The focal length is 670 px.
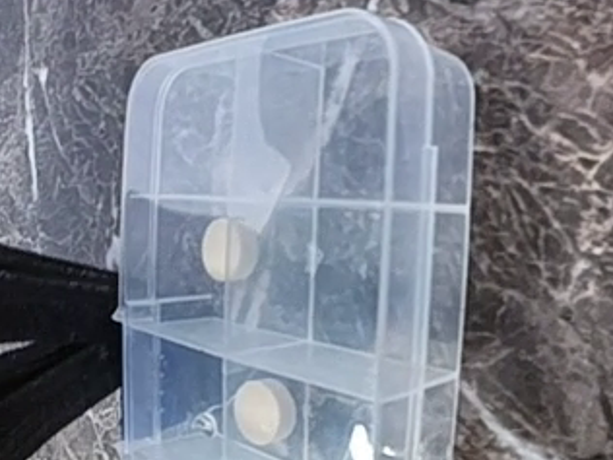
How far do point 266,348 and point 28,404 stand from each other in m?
0.058

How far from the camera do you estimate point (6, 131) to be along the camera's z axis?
0.757 feet

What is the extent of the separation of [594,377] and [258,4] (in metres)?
0.095

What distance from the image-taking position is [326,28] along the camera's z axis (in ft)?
0.313

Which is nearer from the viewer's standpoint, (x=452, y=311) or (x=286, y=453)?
(x=452, y=311)

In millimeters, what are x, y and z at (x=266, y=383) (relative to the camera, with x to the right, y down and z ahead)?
(-7, 28, 118)

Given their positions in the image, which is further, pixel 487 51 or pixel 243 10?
pixel 243 10

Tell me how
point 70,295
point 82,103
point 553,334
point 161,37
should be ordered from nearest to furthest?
point 553,334
point 70,295
point 161,37
point 82,103

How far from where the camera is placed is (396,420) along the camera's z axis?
3.29 inches

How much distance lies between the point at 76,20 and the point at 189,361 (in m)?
0.121

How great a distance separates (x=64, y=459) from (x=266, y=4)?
6.01 inches

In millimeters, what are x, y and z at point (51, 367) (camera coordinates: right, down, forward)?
(-57, 30, 139)

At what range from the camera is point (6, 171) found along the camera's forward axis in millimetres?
229

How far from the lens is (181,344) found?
125 mm

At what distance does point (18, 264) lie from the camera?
0.439ft

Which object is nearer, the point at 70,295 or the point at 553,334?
the point at 553,334

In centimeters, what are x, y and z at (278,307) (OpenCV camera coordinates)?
(-0.5, 1.4, 11.9)

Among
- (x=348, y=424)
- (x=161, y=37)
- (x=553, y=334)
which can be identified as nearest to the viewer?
(x=553, y=334)

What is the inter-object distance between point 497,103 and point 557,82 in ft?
0.033

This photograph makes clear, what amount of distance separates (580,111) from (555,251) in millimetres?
19

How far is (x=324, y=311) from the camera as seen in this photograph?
0.112m

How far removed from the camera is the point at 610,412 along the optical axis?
8.0 cm

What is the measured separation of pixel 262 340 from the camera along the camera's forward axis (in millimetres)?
119
